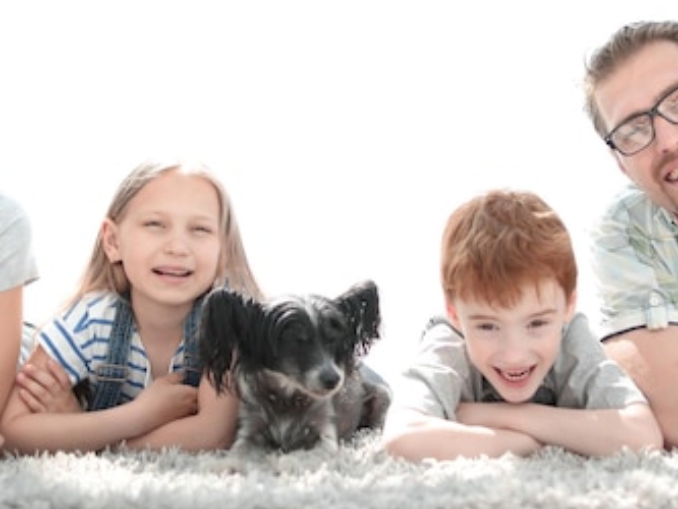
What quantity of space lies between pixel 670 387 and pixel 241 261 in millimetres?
1161

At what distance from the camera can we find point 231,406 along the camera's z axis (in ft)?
7.38

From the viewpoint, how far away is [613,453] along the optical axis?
1.89 meters

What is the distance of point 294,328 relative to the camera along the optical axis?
208 cm

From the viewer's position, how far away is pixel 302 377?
2077mm

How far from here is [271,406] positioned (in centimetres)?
217

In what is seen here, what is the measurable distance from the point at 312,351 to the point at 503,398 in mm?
436

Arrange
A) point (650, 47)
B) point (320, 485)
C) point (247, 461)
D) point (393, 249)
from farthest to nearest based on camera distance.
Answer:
point (393, 249) → point (650, 47) → point (247, 461) → point (320, 485)

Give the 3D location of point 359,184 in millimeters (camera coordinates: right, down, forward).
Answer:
(94, -320, 4461)

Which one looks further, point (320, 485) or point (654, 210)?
point (654, 210)

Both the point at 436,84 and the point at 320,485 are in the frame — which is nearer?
the point at 320,485

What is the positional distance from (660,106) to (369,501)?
1.26 m

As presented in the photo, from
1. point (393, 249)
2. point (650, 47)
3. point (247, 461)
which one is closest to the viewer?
point (247, 461)

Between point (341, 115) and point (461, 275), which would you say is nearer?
point (461, 275)

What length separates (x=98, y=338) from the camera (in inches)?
97.3

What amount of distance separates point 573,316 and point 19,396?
4.32 ft

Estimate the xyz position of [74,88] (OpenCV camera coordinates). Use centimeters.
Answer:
(-114, -71, 424)

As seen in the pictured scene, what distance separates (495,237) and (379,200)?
2451 mm

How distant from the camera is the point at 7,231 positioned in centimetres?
235

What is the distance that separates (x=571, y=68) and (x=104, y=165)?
2.26 metres

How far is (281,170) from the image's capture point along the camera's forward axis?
4.40 meters

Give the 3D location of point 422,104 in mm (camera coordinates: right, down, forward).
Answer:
(392, -701, 4577)

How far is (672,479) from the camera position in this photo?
1568 mm
